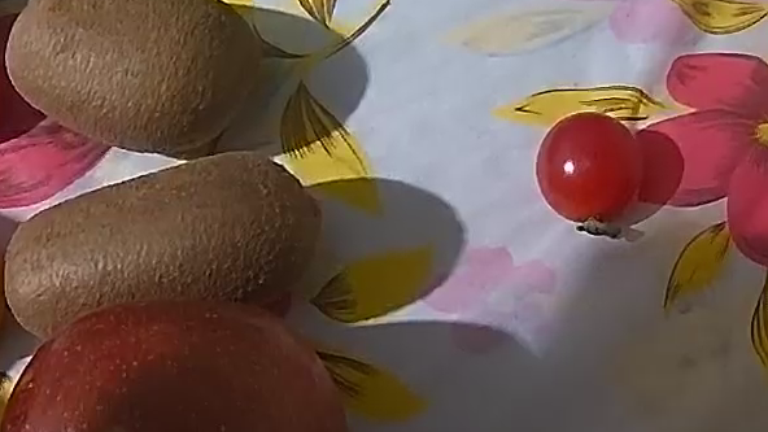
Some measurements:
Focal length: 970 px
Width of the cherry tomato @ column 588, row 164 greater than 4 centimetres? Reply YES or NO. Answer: NO.
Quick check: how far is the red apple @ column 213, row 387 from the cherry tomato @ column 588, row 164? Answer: 10.9 centimetres.
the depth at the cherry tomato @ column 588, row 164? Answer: 23.2 centimetres.
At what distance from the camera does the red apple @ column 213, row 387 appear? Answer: 16.3 centimetres.
